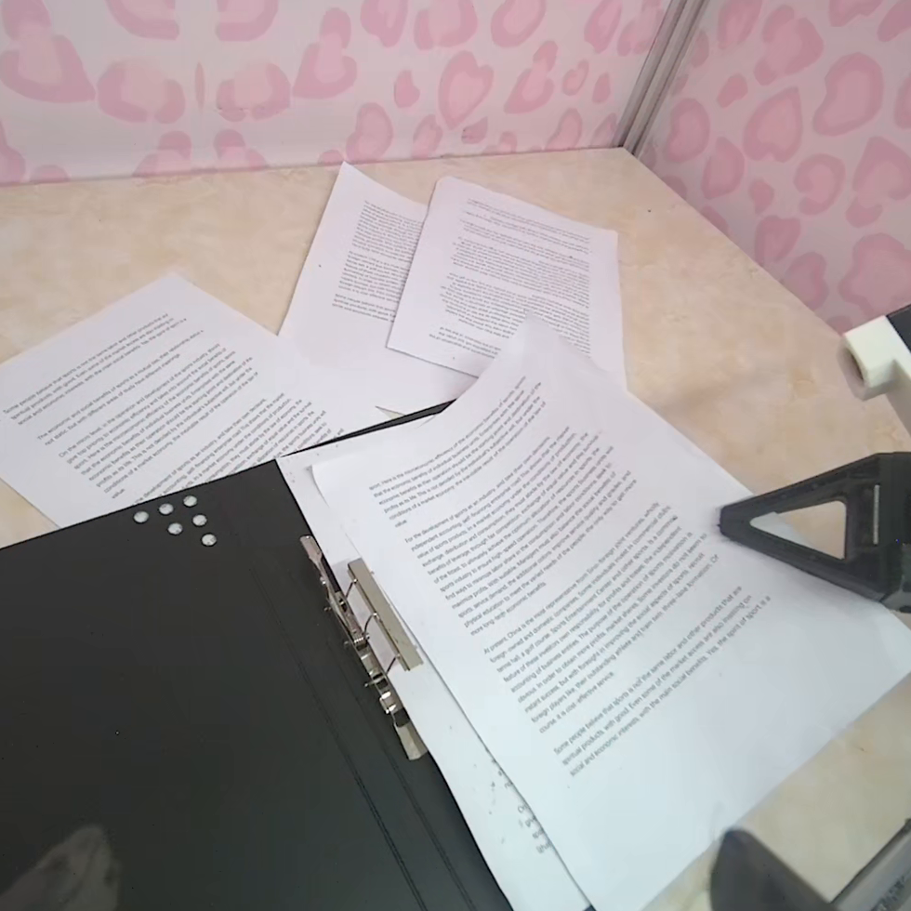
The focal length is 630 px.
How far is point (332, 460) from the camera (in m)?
0.43
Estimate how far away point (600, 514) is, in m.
0.41
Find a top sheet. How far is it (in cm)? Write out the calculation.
Pixel: (550, 608)
Opposite edges: (457, 702), (721, 467)
Size in pixels = sqrt((721 - 457)^2 + (702 - 467)^2) = 353 px
Real size: about 21.3 cm
Distance = focal length * real size / size in pixels = 630 * 21.3 / 353 = 38.0 cm
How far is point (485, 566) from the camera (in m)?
0.41
